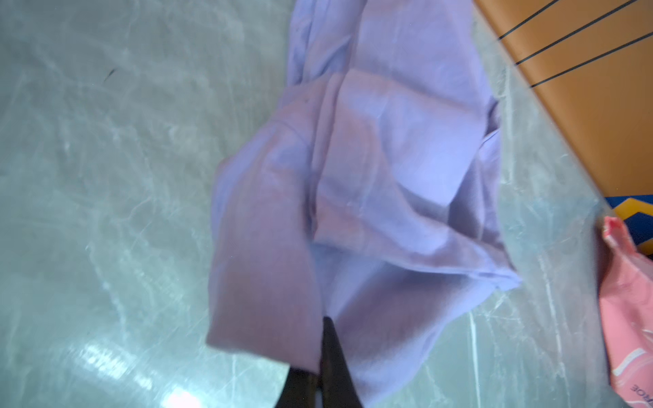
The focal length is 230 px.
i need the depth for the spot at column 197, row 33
16 cm

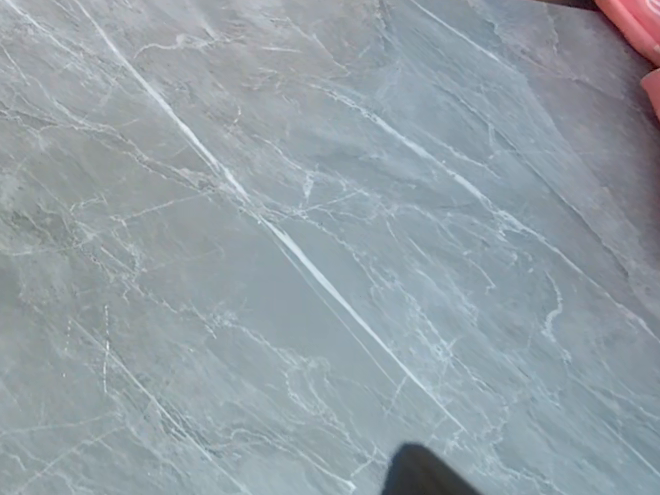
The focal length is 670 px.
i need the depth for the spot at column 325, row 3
52 cm

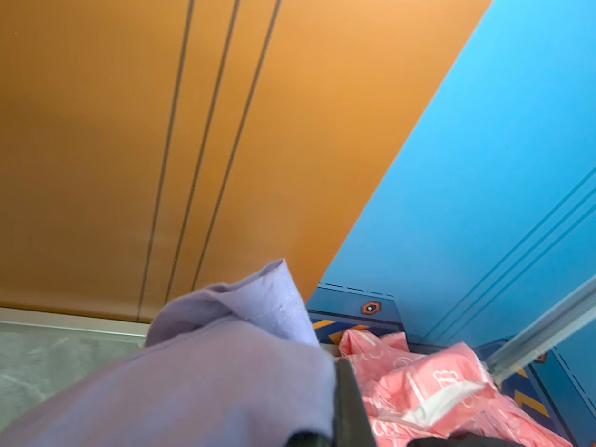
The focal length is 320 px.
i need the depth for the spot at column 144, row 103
36 cm

